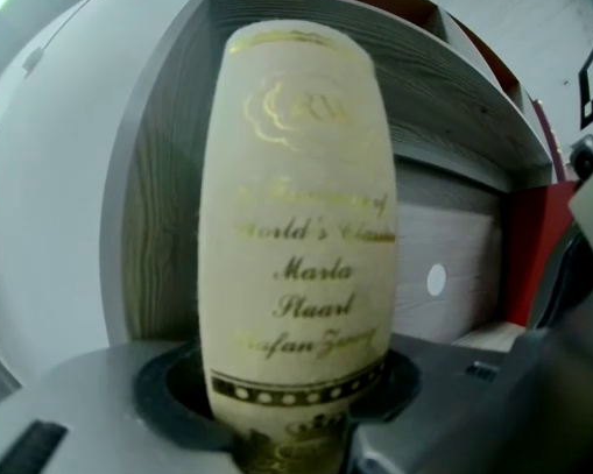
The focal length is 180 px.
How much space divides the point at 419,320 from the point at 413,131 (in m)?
0.27

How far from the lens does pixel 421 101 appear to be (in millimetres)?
153

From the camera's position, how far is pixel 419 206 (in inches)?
8.79

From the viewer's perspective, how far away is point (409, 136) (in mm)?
196

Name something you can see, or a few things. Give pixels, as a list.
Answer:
- cream book (301, 241)

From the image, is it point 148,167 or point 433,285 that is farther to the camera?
point 433,285

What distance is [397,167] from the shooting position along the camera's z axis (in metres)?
0.22

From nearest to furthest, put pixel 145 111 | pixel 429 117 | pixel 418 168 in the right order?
pixel 145 111 < pixel 429 117 < pixel 418 168

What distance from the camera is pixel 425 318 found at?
0.22 meters

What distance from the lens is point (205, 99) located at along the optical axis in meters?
0.09

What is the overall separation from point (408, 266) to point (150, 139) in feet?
0.91

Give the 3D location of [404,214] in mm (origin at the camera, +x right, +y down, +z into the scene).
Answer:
(146, -29, 217)

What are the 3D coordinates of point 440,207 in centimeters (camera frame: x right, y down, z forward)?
(22.5, -4.4, 23.2)

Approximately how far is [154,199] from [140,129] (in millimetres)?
28

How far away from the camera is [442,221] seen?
0.23 meters

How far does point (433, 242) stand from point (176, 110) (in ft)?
1.04

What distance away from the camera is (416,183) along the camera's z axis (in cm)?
22.3
